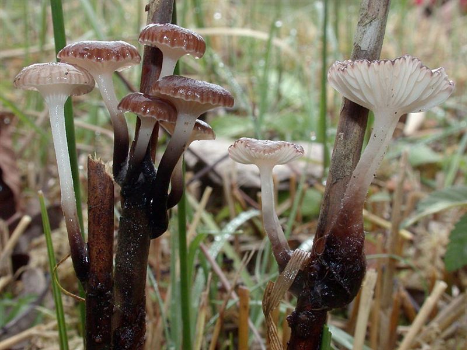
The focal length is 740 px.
The width of the curved mushroom stem at (67, 183) is 0.002 m.
The real width of the brown-capped mushroom at (172, 44) is roughly 0.011 m.
The actual length of the curved mushroom stem at (67, 183) is close to 0.032 m.
To fit around the pale stem with ridges at (271, 216), the fingers should spread 0.002 m.
Taking its longest dimension, the pale stem with ridges at (271, 216) measures about 0.018 m.
At full length, the mushroom at (55, 100) measures close to 0.036 m.
